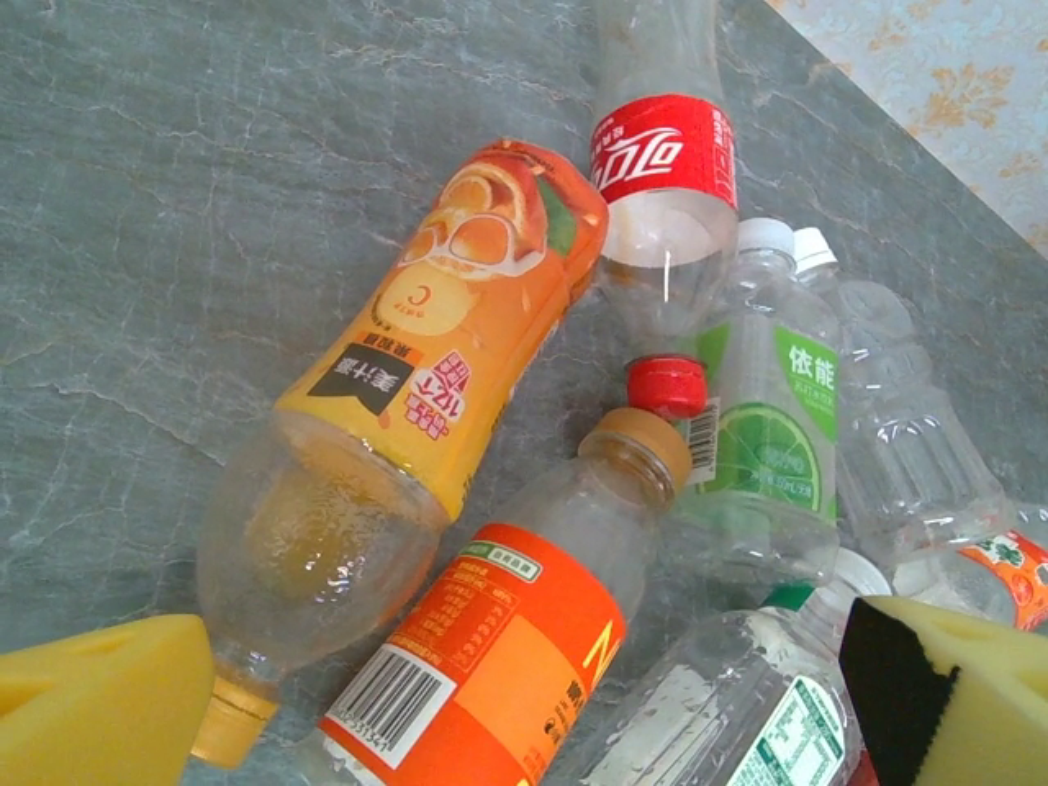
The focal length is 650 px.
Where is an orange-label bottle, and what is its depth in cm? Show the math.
Position in the image: (470, 696)
Edges: (406, 618), (559, 745)
Span in pixels = sqrt((559 - 406)^2 + (745 - 618)^2) = 199 px
Real span ≈ 5.4 cm
Distance from the camera = focal length * real span / span in pixels = 650 * 5.4 / 199 = 17.6 cm
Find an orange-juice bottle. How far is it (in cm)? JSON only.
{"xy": [329, 514], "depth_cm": 15.7}
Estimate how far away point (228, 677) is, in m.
0.151
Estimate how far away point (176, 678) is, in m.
0.087
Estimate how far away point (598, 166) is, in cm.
27.0
